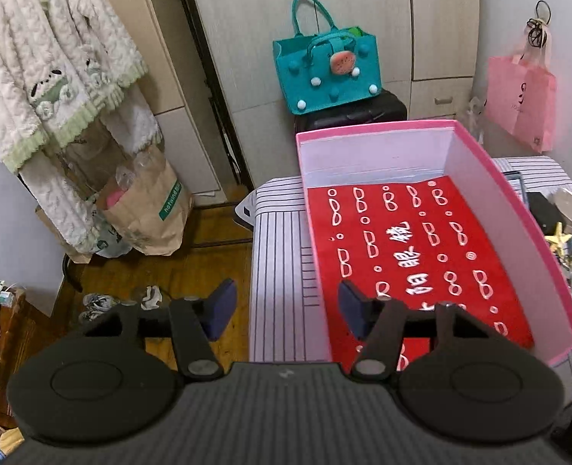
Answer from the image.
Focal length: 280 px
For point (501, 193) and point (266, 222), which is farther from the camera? point (266, 222)
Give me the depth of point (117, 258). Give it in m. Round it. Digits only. 1.28
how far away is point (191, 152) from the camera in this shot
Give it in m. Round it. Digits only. 1.15
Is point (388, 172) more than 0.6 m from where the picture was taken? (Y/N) N.
